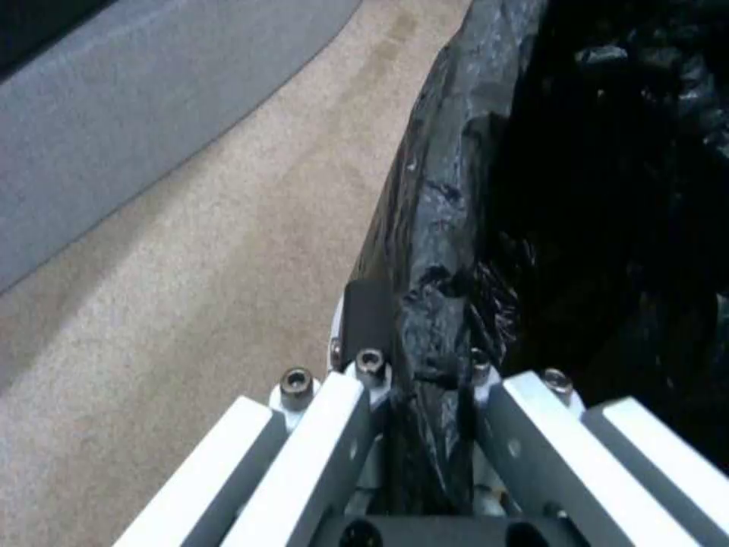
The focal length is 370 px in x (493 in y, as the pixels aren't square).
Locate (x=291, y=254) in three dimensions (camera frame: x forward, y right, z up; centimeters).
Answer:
(52.8, -10.4, 2.1)

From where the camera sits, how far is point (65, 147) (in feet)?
1.36

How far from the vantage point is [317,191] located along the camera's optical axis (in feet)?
1.91

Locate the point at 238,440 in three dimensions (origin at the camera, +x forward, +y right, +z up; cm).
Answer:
(7.9, -2.7, -2.7)

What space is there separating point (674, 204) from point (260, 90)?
1.891ft

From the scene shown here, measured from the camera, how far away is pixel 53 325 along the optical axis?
43.8cm

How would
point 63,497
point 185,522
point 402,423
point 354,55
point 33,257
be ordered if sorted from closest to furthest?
point 185,522 → point 402,423 → point 63,497 → point 33,257 → point 354,55

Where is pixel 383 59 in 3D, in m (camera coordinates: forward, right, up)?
(0.743, 0.037, 0.323)

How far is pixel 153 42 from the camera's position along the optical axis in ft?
1.44

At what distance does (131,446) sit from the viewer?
0.40 m

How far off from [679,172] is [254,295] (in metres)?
0.44

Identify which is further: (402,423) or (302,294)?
(302,294)

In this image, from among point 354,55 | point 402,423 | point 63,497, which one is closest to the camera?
point 402,423

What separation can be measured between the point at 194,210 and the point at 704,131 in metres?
0.54

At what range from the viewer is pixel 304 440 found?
0.08 meters

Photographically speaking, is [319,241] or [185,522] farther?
[319,241]

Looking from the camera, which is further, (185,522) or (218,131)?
(218,131)

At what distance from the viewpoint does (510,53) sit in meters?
0.12

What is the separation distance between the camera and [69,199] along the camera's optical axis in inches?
17.58

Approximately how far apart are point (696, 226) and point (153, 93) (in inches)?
21.58

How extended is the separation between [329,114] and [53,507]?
54.4 cm

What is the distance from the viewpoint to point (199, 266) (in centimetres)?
49.8

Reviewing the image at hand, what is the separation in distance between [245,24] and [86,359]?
1.293ft
